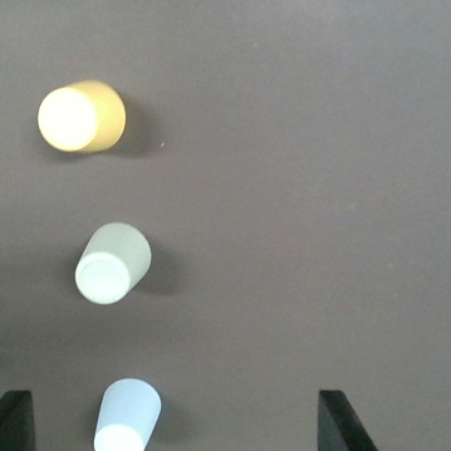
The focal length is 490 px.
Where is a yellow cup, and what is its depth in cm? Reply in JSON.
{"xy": [82, 116], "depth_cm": 44.8}
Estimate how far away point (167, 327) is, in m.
0.60
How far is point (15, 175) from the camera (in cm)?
55.2
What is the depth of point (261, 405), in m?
0.62
